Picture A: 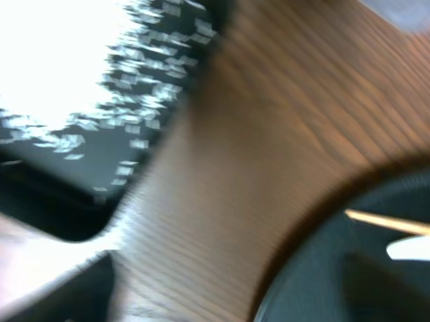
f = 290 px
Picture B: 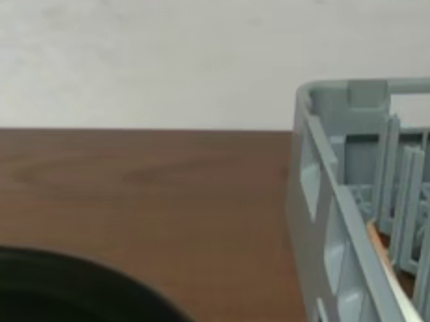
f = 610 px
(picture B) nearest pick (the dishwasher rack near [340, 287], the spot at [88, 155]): the dishwasher rack near [340, 287]
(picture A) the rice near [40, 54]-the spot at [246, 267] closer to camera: the rice near [40, 54]
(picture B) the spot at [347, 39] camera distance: 57.6 cm
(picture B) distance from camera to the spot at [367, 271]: 24.0 cm
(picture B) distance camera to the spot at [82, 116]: 64.1 cm
